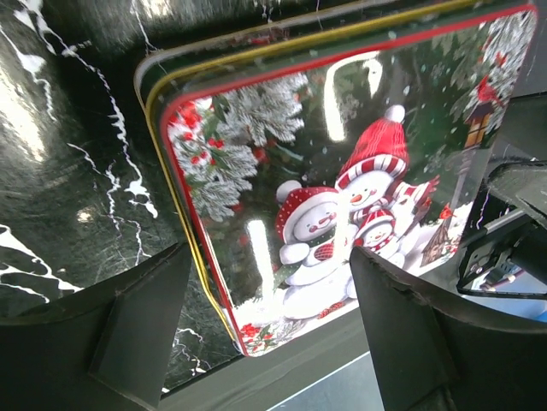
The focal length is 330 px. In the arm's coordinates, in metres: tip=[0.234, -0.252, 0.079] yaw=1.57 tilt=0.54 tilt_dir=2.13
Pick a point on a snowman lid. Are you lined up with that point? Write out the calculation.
Snowman lid: pixel (342, 197)
Going straight down, the gripper lands at: (268, 248)
Gap right in the image ≈ 0.036 m
Gap up in the image ≈ 0.019 m
Image right, in the arm's axes = (cos(yaw), sin(yaw)) = (cos(1.57), sin(1.57)) = (0.001, 1.000)
Image up, in the arm's axes = (-sin(yaw), cos(yaw)) = (-1.000, 0.001)
Move = gap right × image right + gap up × image up = 0.036 × (0.001, 1.000) + 0.019 × (-1.000, 0.001) = (-0.019, 0.036) m
New position = tip + move = (0.234, -0.252) + (-0.019, 0.036) = (0.215, -0.216) m
Distance to move = √((-0.019)² + 0.036²) = 0.041 m
Lined up (within 0.02 m)? 0.041 ≥ 0.02, so no
